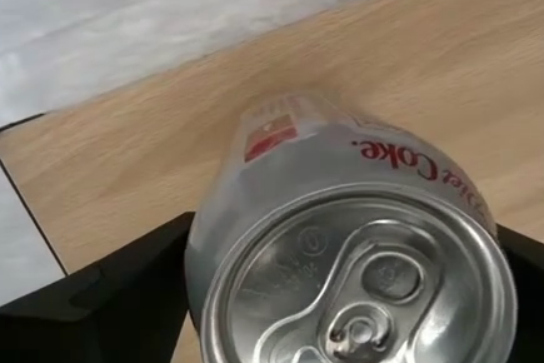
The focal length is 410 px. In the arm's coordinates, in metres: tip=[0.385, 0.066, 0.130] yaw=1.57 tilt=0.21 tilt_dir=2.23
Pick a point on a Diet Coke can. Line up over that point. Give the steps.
Diet Coke can: at (349, 267)
Where the gripper would land: (321, 229)
Offset right in the picture: about -0.002 m
Offset up in the picture: about 0.005 m (measured in the arm's xy plane; from this camera angle, the point appears below the landing spot)
Picture right, in the arm's axes = (cos(yaw), sin(yaw)) = (cos(1.57), sin(1.57)) = (0.001, 1.000)
Picture up, in the arm's axes = (-sin(yaw), cos(yaw)) = (-1.000, 0.001)
Move = offset right * picture right + offset up * picture up = -0.002 * (0.001, 1.000) + 0.005 * (-1.000, 0.001) = (-0.005, -0.002) m
New position = tip + move = (0.385, 0.066) + (-0.005, -0.002) = (0.380, 0.064) m
Distance to move = sqrt((-0.005)^2 + (-0.002)^2) = 0.005 m
Already lined up (within 0.02 m)? 0.005 < 0.02, so yes
